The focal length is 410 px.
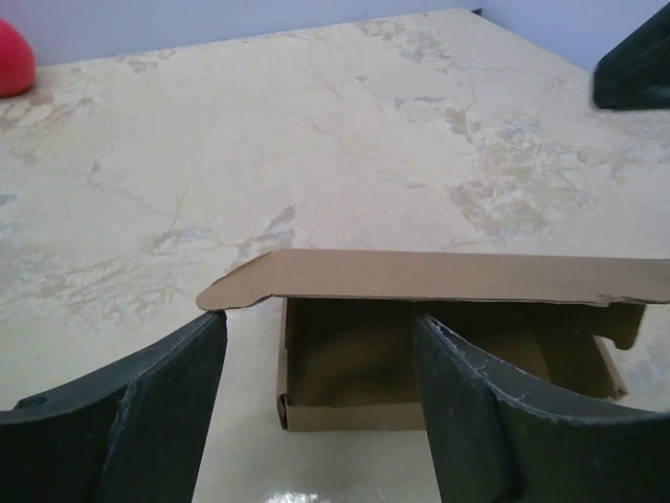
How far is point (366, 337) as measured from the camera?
0.279m

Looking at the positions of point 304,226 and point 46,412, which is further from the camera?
point 304,226

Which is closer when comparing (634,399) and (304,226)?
(634,399)

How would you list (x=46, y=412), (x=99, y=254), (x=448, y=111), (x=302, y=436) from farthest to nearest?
(x=448, y=111) → (x=99, y=254) → (x=302, y=436) → (x=46, y=412)

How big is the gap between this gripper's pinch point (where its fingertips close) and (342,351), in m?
0.129

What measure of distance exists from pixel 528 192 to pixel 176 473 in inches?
15.37

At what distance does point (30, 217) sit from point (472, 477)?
14.95 inches

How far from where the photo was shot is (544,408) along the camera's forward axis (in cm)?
6.8

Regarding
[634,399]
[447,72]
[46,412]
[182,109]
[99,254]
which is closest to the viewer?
[46,412]

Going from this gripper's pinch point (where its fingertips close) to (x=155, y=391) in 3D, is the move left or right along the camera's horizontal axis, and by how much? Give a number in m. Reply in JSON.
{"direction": "left", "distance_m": 0.033}

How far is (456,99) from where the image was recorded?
0.514 metres

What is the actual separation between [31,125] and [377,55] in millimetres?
435

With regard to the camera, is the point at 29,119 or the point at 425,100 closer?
the point at 29,119

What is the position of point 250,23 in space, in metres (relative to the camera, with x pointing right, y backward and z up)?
(-0.132, -0.587, 0.335)

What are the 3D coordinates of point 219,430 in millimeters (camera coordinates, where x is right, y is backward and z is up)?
(-70, -233, -101)

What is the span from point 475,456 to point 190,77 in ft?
1.769

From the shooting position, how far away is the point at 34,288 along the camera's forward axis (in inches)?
11.23

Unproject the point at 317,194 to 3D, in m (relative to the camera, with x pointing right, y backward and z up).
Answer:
(-0.022, -0.374, 0.055)

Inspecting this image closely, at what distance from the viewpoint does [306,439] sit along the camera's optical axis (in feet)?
0.765

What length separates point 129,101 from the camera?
0.456m

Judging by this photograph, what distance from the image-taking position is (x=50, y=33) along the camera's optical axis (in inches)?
18.76

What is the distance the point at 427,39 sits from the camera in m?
0.638

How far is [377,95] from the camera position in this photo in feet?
1.658

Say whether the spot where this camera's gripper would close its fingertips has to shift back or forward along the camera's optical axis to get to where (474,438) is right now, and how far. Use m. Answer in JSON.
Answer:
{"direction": "back", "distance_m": 0.062}

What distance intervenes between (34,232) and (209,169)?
5.91 inches

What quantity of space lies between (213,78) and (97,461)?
519mm

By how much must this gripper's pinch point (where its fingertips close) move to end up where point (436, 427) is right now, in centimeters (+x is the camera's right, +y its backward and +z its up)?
(3.6, 3.0, -2.6)
